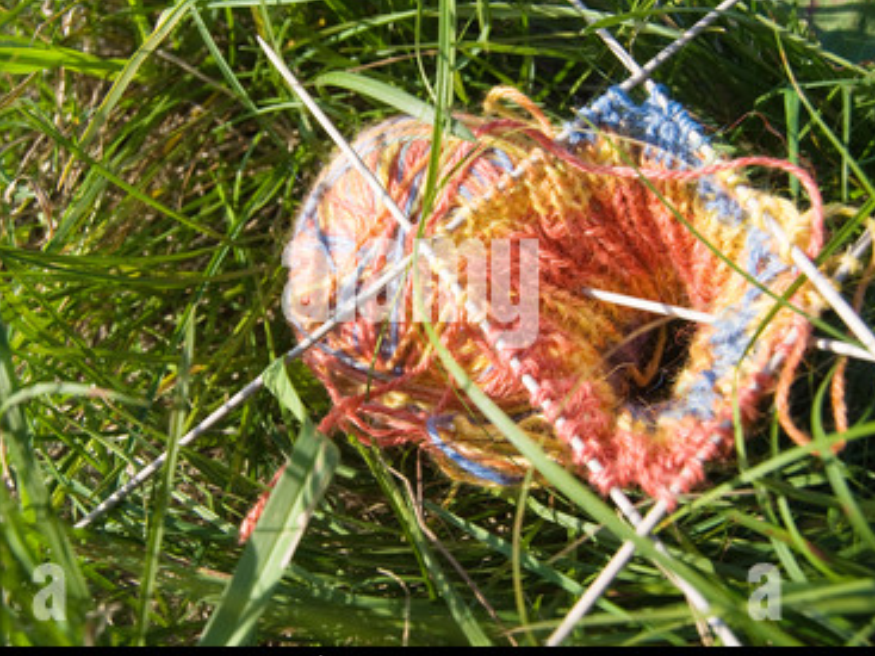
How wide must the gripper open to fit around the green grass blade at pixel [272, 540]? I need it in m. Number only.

0.010

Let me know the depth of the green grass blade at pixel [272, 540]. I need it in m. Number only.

0.297

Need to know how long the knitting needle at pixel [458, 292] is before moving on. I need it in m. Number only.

0.191

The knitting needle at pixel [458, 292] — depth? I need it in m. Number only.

0.327

